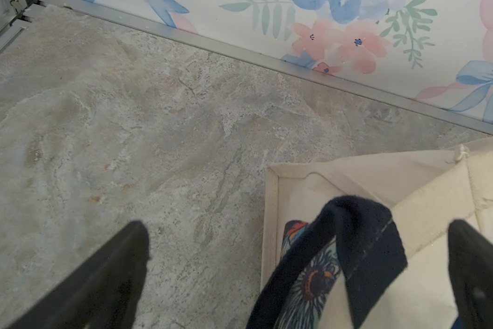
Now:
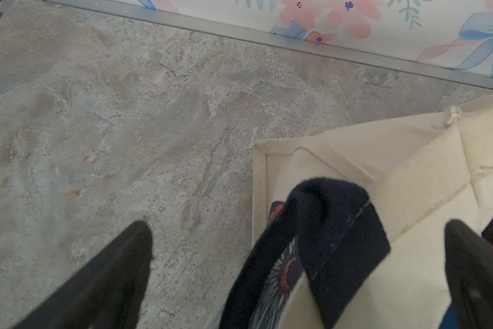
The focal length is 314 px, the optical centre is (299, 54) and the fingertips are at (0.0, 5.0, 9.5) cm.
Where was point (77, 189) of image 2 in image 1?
[97, 195]
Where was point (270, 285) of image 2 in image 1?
[295, 293]
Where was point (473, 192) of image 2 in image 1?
[476, 221]
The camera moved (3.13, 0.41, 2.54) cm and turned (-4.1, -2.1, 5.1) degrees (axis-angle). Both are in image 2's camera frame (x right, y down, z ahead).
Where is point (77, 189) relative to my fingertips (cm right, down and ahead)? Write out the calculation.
In image 1: (97, 195)
Lens distortion: small
Corrected for the turn = (97, 195) rotated by (4.1, 2.1, -5.1) degrees = (130, 182)
Shift in x = 130 - 77 = 53 px
Pixels from centre = 130 - 299 = -169 px
Depth = (focal length × move right - pixels from centre × move ahead) / shift = (314 × 3.13 - (-169) × 2.54) / 53 = (982.82 - (-429.26)) / 53 = 1412.08 / 53 = 26.6 cm
Right of the camera ≈ -18.8 cm
Down from the camera ≈ 10.7 cm
From the fingertips = (right, down, depth) - fingertips = (-18.8, 10.7, 26.6) - (0.0, 5.0, 9.5) = (-18.8, 5.7, 17.1) cm
Between the fingers? no
